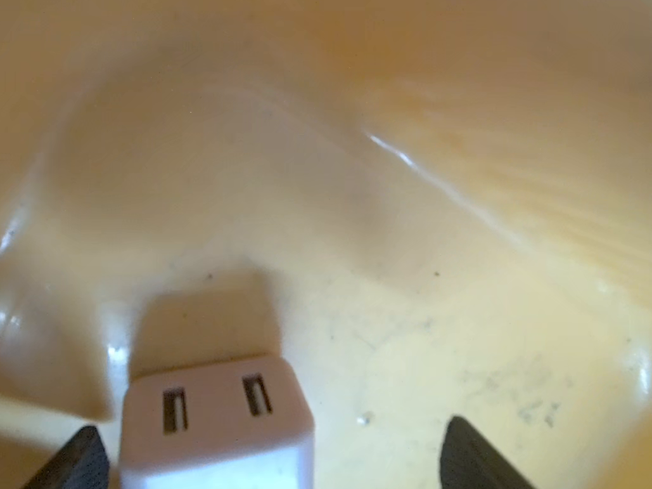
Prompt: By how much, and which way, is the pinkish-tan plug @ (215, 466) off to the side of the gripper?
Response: For the pinkish-tan plug @ (215, 466): 0.011 m left.

